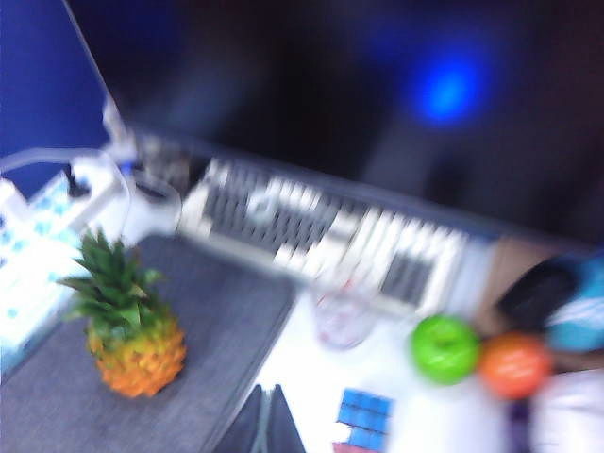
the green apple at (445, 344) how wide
8.2 centimeters
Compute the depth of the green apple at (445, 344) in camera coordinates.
51.7 centimeters
